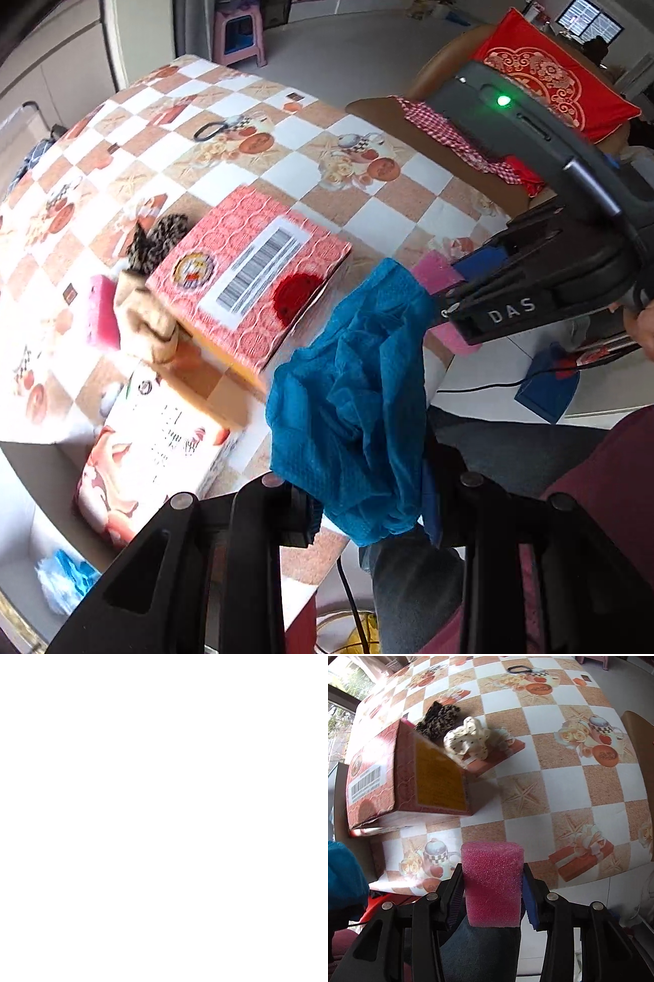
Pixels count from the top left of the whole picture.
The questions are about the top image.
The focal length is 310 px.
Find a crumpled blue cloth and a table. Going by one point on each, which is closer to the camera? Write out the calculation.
Crumpled blue cloth: pixel (359, 403), depth: about 8.5 cm
Table: pixel (379, 212), depth: about 34.3 cm
Compare the depths: 8.5 < 34.3
Closer: crumpled blue cloth
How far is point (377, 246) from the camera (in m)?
0.330
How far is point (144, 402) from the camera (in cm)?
17.6
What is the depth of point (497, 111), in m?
0.077
